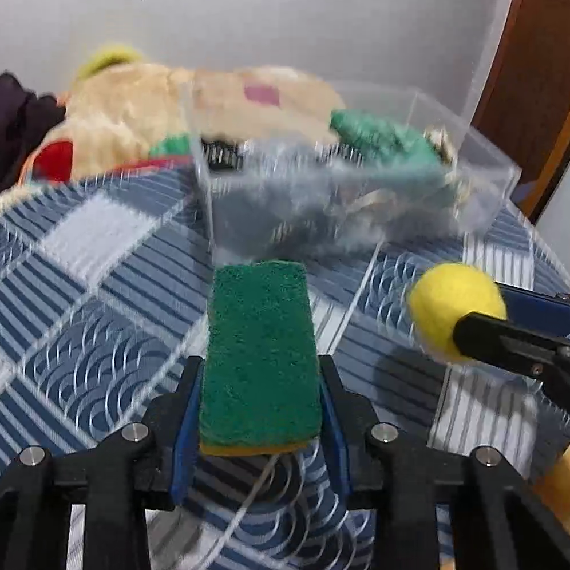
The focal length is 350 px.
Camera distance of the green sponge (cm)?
10.1 cm.
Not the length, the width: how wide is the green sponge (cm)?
3.3 cm.
